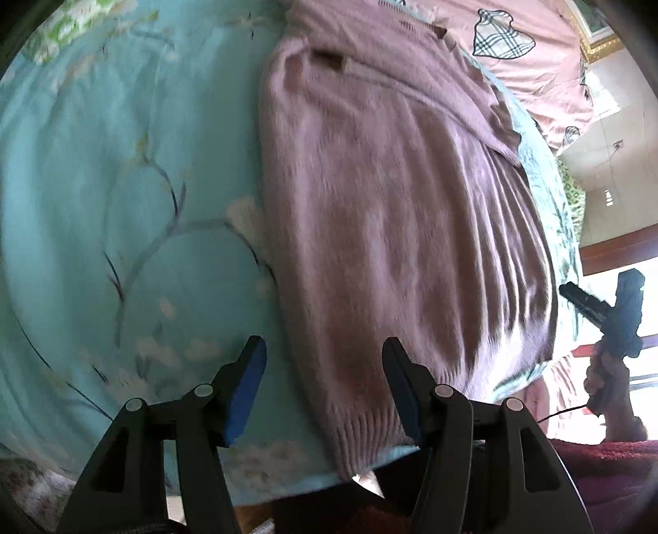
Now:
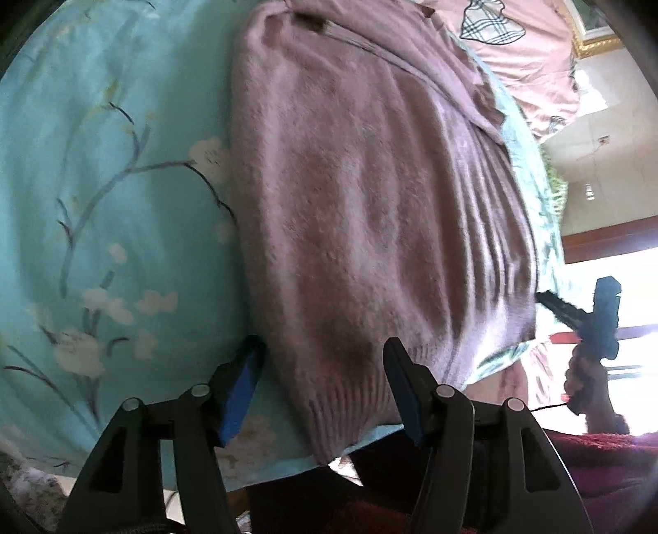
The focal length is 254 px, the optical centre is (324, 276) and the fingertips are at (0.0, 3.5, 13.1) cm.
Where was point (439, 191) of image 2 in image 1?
[456, 231]
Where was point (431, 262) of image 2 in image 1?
[448, 302]
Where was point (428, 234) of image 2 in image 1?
[446, 277]
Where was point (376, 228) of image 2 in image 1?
[397, 277]
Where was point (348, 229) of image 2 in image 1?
[372, 281]
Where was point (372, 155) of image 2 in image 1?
[393, 203]
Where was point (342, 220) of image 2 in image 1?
[367, 274]
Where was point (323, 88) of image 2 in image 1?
[345, 135]
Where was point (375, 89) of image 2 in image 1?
[394, 129]
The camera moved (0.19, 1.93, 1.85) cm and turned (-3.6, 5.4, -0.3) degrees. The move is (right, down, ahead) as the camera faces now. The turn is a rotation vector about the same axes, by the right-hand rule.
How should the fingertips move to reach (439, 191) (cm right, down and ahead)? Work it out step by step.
Same point in image 1: (456, 231)
Lens distortion: too large to triangulate
Depth by eye ≈ 19.7 cm
Right of the camera ≈ 10.1 cm
Down from the camera ≈ -7.4 cm
Offset = (right, down, depth) - fingertips = (10.1, -7.4, 19.7) - (0.0, 3.5, 13.1) = (10.1, -10.9, 6.6) cm
Is that point where the fingertips would close? no
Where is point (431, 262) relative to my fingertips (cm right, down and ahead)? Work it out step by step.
Same point in image 1: (448, 302)
Lens distortion: too large to triangulate
Depth by eye ≈ 17.6 cm
Right of the camera ≈ 8.0 cm
Down from the camera ≈ -1.0 cm
Offset = (right, down, depth) - fingertips = (8.0, -1.0, 17.6) - (0.0, 3.5, 13.1) = (8.0, -4.5, 4.5) cm
Is that point where the fingertips would close? no
